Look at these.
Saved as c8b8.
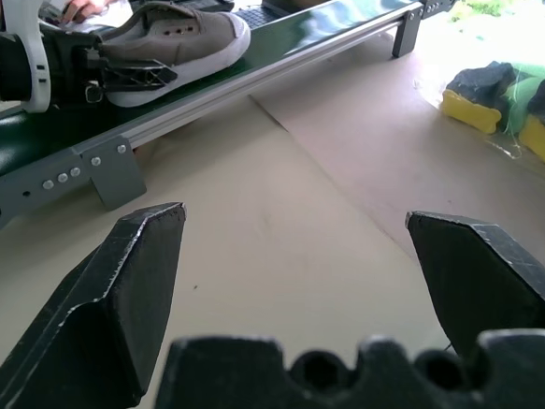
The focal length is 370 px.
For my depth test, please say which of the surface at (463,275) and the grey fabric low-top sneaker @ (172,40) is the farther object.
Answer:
The grey fabric low-top sneaker @ (172,40) is the farther one.
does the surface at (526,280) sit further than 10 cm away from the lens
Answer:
No.
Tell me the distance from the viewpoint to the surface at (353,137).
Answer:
The depth is 40.6 cm.
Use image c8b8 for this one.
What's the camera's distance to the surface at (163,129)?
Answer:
Looks like 32.3 cm.
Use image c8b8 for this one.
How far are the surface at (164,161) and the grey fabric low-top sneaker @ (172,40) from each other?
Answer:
Roughly 11.4 cm.
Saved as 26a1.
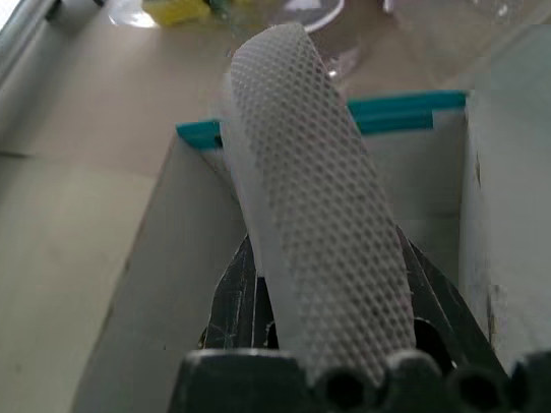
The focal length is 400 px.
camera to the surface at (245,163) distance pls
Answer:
Roughly 7.2 cm.
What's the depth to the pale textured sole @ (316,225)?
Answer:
Around 6.4 cm.
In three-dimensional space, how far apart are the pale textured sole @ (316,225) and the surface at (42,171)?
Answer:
Around 40.3 cm.
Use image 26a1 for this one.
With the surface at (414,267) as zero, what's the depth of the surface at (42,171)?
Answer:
Roughly 32.2 cm farther from the camera.
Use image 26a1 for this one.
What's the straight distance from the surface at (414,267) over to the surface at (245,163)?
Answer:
That's roughly 3.5 cm.
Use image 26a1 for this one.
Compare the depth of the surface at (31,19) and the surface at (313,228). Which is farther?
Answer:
The surface at (31,19), it's more distant.
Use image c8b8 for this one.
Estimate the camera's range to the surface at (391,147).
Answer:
Close to 39.3 cm.
